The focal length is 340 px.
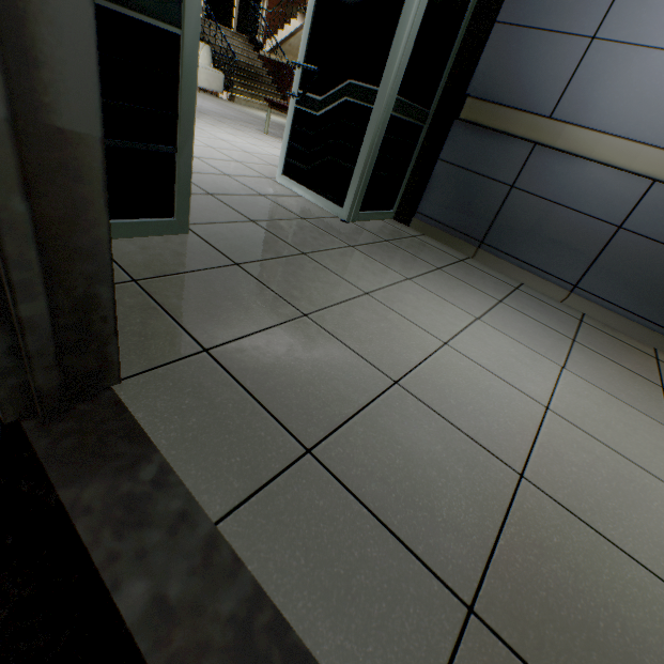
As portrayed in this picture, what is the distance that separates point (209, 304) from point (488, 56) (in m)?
2.98

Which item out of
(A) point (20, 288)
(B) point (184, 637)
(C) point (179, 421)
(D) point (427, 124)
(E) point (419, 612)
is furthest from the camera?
(D) point (427, 124)

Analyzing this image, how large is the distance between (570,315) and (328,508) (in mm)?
2582

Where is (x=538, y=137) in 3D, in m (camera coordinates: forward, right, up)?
(2.58, 1.55, 1.47)

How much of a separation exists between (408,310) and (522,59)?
7.46 feet

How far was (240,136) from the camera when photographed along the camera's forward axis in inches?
201

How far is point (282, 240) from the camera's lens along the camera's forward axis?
7.20ft

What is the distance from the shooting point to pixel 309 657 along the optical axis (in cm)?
61

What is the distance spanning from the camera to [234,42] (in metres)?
11.1

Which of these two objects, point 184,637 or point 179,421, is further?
point 179,421

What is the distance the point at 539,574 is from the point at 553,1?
3.42 metres

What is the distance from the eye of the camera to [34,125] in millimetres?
548

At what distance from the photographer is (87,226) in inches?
26.9

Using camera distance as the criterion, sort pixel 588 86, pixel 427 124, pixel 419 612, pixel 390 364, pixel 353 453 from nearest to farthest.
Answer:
pixel 419 612, pixel 353 453, pixel 390 364, pixel 588 86, pixel 427 124

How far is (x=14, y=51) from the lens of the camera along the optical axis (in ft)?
1.61

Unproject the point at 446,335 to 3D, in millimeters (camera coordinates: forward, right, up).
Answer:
(1765, 588, -16)

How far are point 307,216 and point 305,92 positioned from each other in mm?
1018

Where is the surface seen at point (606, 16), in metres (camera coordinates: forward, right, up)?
(2.24, 1.79, 2.06)

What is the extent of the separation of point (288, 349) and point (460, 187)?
259cm

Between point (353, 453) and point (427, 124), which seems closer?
point (353, 453)

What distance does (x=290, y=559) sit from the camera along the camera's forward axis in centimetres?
73

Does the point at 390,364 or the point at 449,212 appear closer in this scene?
the point at 390,364

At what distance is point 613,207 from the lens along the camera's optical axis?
2.48 m
